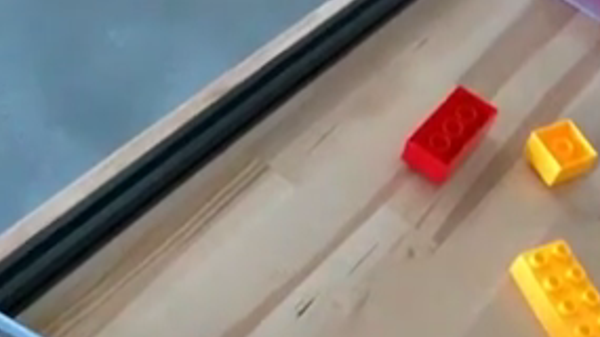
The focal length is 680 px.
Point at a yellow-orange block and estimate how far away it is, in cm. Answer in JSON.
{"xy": [580, 323], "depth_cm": 38.0}
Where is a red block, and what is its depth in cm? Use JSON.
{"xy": [443, 137], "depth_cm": 42.9}
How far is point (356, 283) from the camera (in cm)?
39.4
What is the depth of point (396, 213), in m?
0.421
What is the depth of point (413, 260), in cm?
40.7
